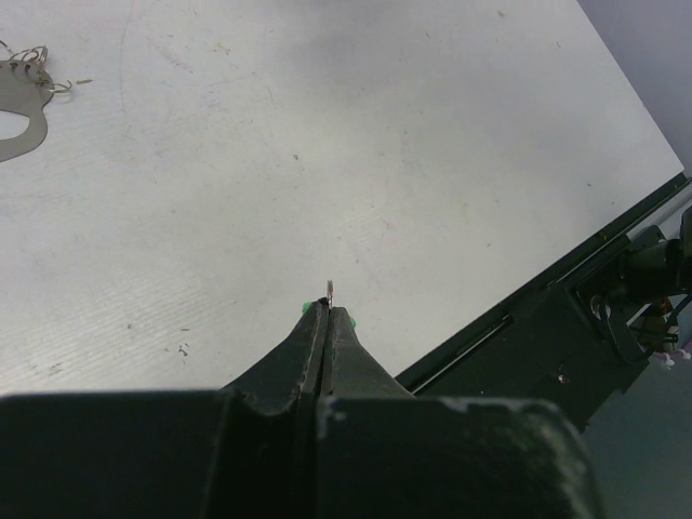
Camera distance of the spot at 199,29? Report lengths in mm. Leave out the unit.
403

Camera distance of the spot at 257,261? Report lengths in mm. Leave out the unit.
363

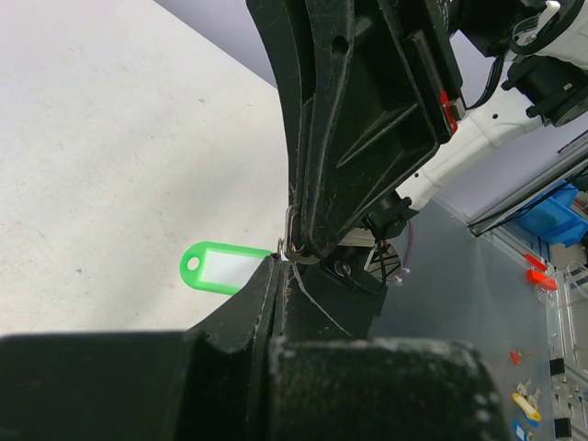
Camera distance of the spot at 584,195? Report lengths in mm. Leave out the unit.
1278

Camera distance of the spot at 230,28? Report lengths in mm. Leave out the unit.
807

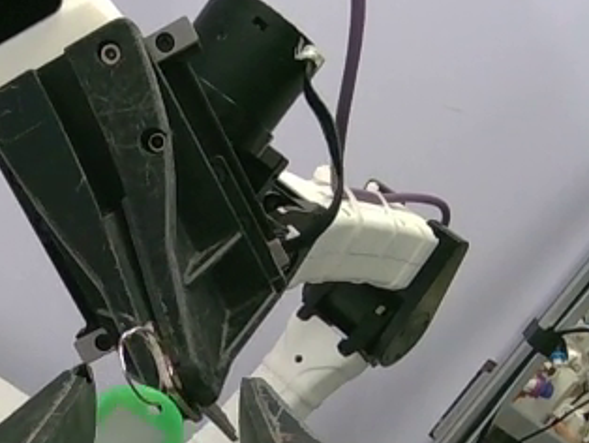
Camera distance of the spot at 214,30? Report lengths in mm. Leave out the unit.
308

Camera distance of the spot at 6,434? Report lengths in mm. Leave out the unit.
99

